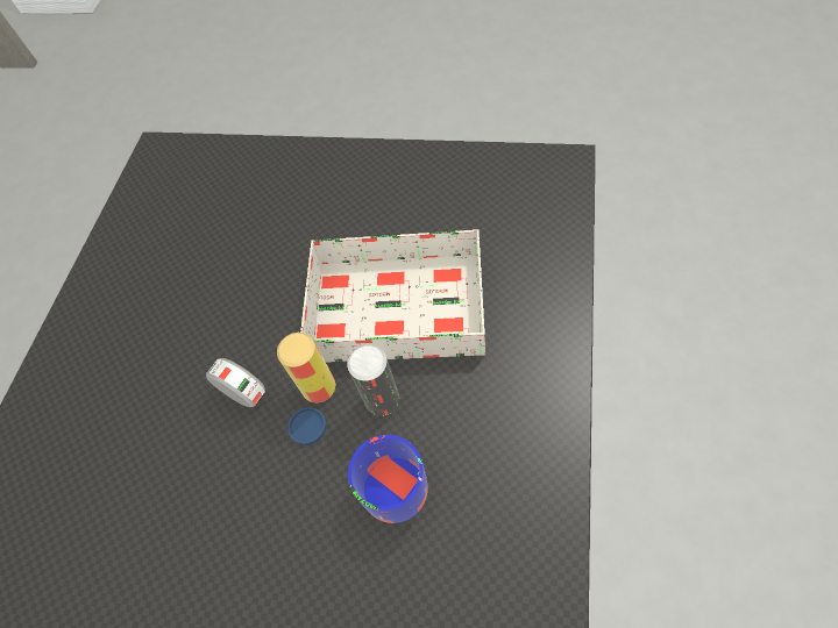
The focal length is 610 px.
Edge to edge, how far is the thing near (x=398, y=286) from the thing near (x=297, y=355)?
17 mm

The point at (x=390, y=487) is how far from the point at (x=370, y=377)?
169 mm

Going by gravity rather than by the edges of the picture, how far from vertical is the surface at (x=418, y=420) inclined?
90°

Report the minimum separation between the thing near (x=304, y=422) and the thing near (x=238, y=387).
55 mm

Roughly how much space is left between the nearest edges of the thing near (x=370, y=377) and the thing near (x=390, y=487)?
61 mm

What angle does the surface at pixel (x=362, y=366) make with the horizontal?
0°

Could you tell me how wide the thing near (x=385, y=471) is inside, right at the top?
88 mm

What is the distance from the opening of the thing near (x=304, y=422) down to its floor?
7 mm

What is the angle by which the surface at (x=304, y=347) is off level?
1°

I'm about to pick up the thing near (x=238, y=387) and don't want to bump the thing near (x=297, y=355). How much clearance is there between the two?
48 mm

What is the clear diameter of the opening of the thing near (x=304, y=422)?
51 mm

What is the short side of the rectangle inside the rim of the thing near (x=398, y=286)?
185 mm

